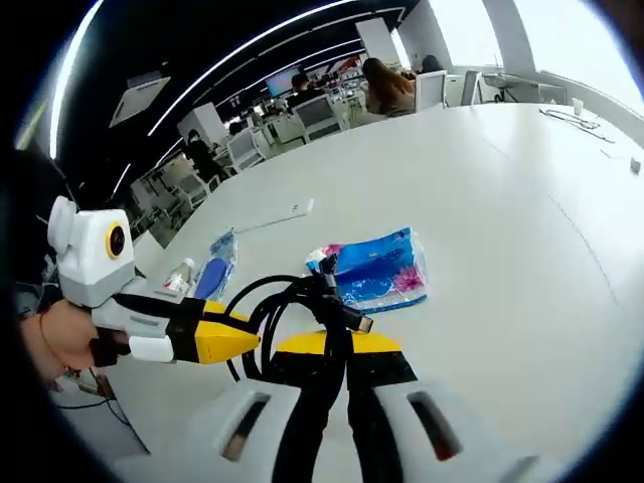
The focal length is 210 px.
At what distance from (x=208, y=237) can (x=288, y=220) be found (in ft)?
1.017

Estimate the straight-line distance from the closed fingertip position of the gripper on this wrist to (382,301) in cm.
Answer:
10.0

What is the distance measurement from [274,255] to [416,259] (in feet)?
0.802

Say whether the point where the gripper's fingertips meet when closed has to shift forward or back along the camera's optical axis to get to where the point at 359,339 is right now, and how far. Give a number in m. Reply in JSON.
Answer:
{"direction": "back", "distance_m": 0.035}

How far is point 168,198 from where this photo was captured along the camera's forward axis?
12.731 ft

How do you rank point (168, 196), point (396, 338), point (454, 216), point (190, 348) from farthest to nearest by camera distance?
point (168, 196)
point (454, 216)
point (396, 338)
point (190, 348)

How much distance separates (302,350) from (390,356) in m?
0.038

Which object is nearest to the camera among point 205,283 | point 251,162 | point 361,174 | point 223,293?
point 223,293

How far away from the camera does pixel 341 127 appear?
2.244m

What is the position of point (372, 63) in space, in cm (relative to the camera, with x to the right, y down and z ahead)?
(34.4, -150.0, 139.4)

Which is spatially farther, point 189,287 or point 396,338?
point 189,287

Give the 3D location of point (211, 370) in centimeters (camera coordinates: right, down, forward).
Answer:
(-17.3, 19.3, 21.8)

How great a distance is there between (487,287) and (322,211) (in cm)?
31.6

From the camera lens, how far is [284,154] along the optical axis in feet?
3.134

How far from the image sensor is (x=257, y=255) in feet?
1.270

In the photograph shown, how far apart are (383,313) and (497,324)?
0.406ft

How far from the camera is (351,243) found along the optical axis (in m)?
0.315

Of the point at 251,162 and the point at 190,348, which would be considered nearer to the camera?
the point at 190,348

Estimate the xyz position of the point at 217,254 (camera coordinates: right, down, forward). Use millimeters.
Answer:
(-262, 43, 430)

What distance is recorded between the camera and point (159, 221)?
12.967 feet

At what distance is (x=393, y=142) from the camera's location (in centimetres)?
56.5

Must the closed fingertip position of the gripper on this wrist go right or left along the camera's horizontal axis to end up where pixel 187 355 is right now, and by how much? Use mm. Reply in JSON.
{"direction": "left", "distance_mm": 103}

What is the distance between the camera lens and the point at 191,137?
113.57 inches

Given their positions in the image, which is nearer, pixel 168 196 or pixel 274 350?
pixel 274 350

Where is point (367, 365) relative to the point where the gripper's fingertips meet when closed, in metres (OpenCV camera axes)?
(0.002, -0.004, -0.056)

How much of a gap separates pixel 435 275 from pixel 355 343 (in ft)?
0.551

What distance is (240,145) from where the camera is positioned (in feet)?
8.577
